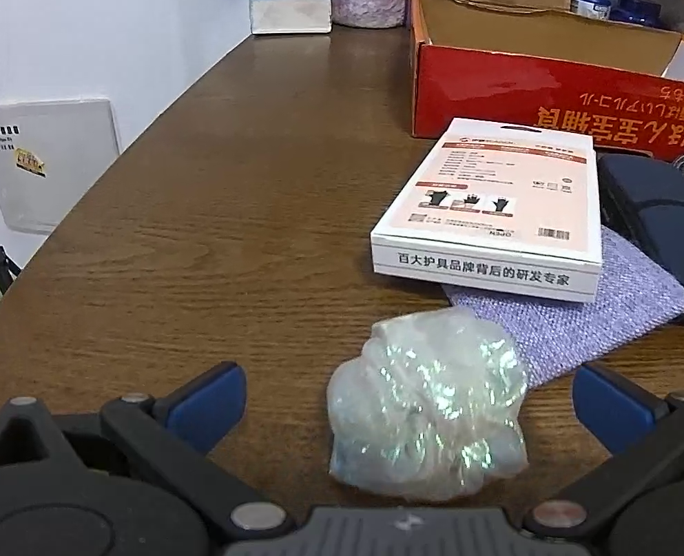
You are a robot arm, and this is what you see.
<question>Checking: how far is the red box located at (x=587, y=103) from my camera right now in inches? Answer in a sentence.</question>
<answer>I'd say 12.5 in.</answer>
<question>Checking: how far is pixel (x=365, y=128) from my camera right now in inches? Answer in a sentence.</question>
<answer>I'd say 14.6 in.</answer>
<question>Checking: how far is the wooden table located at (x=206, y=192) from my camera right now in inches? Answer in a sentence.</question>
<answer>I'd say 12.0 in.</answer>
